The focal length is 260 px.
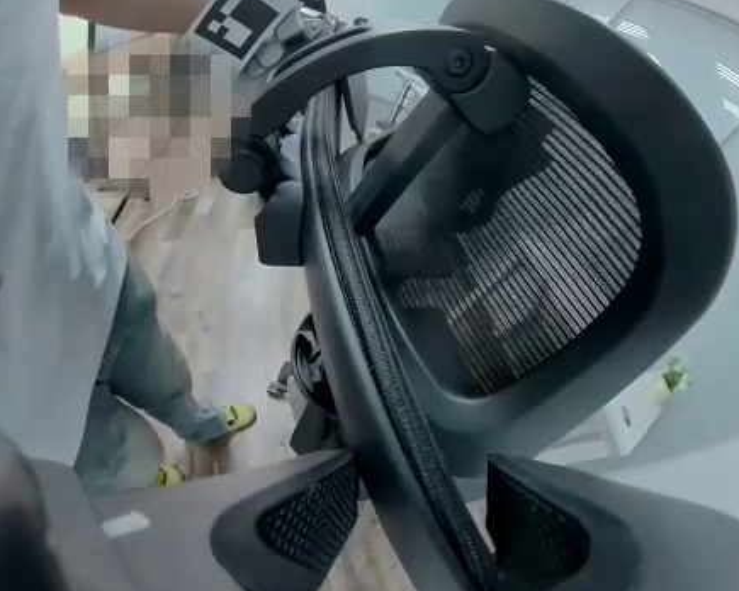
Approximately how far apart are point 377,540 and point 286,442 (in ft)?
1.602

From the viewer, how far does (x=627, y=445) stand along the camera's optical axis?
0.395 metres

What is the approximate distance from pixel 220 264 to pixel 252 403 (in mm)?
693

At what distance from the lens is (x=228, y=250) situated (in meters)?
1.277

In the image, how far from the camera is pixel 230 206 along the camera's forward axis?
1458 millimetres

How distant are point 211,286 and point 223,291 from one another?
64mm

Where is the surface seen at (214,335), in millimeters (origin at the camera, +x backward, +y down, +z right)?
(-1009, 145, -636)

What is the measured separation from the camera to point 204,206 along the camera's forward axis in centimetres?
140.1

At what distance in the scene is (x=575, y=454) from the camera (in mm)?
537

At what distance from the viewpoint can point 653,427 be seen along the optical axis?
22.95 inches

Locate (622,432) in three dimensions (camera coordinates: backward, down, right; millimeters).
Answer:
(-421, 359, 675)

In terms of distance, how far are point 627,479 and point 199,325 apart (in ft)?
6.633

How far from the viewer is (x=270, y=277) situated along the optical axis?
1261 millimetres

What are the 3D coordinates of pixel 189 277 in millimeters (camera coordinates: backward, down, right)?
(-1128, -100, -833)

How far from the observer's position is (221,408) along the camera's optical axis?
2.542ft

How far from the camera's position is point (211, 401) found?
2.774 ft
